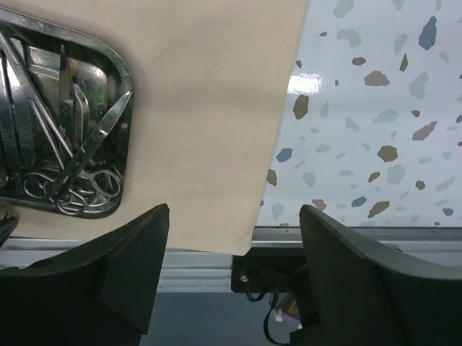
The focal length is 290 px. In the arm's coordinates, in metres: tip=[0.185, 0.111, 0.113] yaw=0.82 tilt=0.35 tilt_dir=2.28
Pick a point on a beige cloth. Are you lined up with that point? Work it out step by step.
Beige cloth: at (209, 61)
Going straight down, the gripper lands at: (230, 135)
Offset right in the picture ≈ -0.014 m
Offset up in the picture ≈ 0.059 m
Picture right, in the arm's axes = (cos(yaw), sin(yaw)) = (cos(0.82), sin(0.82)) = (0.682, 0.731)
Picture up, in the arm's axes = (-sin(yaw), cos(yaw)) = (-0.731, 0.682)
Move = offset right × picture right + offset up × picture up = -0.014 × (0.682, 0.731) + 0.059 × (-0.731, 0.682) = (-0.053, 0.030) m
Target = tip + move = (0.185, 0.111) + (-0.053, 0.030) = (0.132, 0.141) m
Length of the move = √((-0.053)² + 0.030²) = 0.061 m
Lined up (within 0.02 m)? 0.061 ≥ 0.02, so no
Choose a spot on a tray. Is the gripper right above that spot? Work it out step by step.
Tray: at (102, 78)
Going straight down, the gripper lands at: (230, 135)
Offset right in the picture ≈ -0.093 m
Offset up in the picture ≈ 0.049 m
Picture right, in the arm's axes = (cos(yaw), sin(yaw)) = (cos(0.82), sin(0.82)) = (0.682, 0.731)
Picture up, in the arm's axes = (-sin(yaw), cos(yaw)) = (-0.731, 0.682)
Move = offset right × picture right + offset up × picture up = -0.093 × (0.682, 0.731) + 0.049 × (-0.731, 0.682) = (-0.099, -0.035) m
Target = tip + move = (0.185, 0.111) + (-0.099, -0.035) = (0.086, 0.076) m
Length of the move = √((-0.099)² + (-0.035)²) = 0.105 m
Lined up (within 0.02 m)? 0.105 ≥ 0.02, so no
